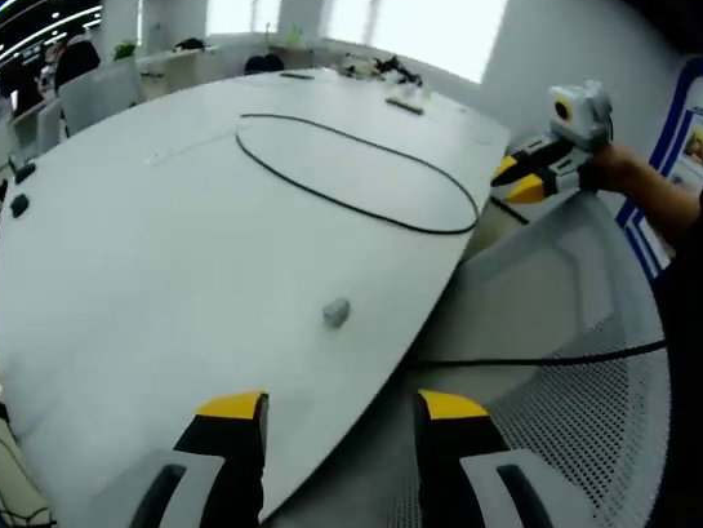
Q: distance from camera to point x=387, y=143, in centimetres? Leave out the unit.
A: 67.0
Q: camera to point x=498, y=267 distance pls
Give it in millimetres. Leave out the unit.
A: 331
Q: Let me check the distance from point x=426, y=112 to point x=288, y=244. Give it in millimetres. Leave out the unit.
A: 1045
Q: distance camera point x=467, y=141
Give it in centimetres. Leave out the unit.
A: 91.8
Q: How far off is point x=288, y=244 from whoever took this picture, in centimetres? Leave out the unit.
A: 35.9
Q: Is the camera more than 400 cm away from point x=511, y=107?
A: Nope.
